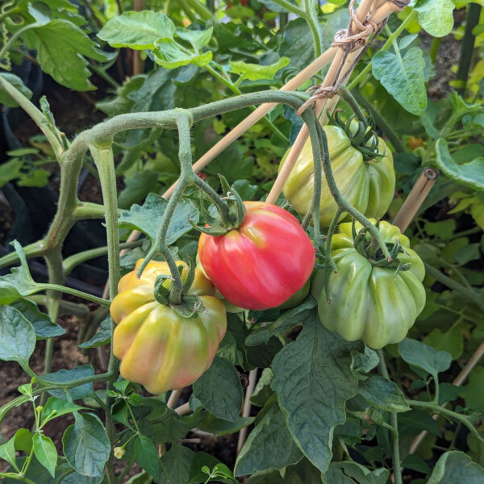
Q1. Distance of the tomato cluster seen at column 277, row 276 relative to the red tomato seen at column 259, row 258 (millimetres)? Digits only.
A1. 17

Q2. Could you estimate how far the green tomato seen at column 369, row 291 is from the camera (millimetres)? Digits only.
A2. 474

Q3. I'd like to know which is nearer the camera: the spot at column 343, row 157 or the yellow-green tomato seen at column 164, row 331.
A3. yellow-green tomato seen at column 164, row 331

